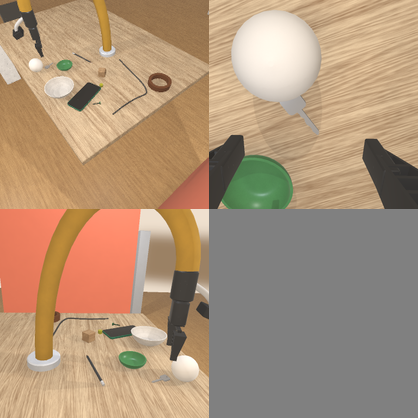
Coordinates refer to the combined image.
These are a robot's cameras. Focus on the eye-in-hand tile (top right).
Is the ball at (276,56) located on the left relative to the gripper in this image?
yes
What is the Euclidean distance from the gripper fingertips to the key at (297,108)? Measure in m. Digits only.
0.083
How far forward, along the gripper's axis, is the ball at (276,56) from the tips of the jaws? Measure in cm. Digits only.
1.9
